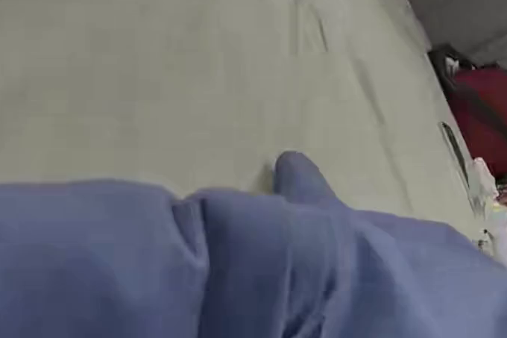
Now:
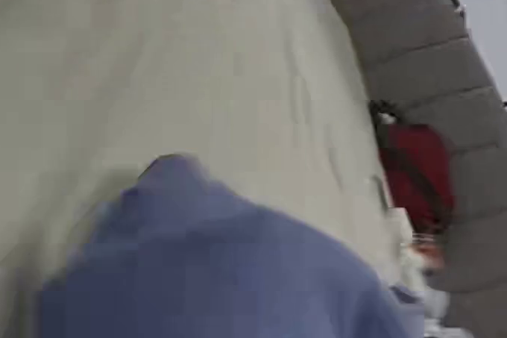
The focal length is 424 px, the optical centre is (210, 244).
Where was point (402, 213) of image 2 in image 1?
[481, 163]
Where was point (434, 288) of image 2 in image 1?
out of view
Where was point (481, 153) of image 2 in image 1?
out of view
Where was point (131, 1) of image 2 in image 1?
out of view
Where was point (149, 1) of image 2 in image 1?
out of view
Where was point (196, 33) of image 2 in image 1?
out of view
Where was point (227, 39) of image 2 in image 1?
out of view
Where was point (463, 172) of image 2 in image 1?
out of view
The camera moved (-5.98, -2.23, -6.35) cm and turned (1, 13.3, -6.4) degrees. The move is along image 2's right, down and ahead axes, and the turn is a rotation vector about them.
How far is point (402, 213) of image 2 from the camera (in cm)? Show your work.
Same point in image 1: (481, 163)
Lens distortion: too large to triangulate
Depth by eye ~ 81.6 cm
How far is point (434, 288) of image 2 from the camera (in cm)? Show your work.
Same point in image 1: out of view, so can't triangulate
Depth by eye ~ 91.3 cm
